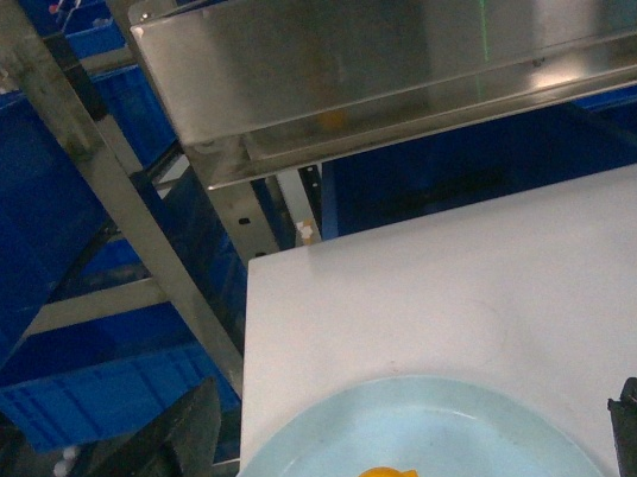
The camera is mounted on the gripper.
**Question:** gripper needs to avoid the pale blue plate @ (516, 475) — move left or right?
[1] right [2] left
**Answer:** [2]

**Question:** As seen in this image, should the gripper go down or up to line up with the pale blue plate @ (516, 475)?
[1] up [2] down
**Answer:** [2]

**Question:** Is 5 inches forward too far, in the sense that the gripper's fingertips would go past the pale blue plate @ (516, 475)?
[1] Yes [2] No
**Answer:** [1]

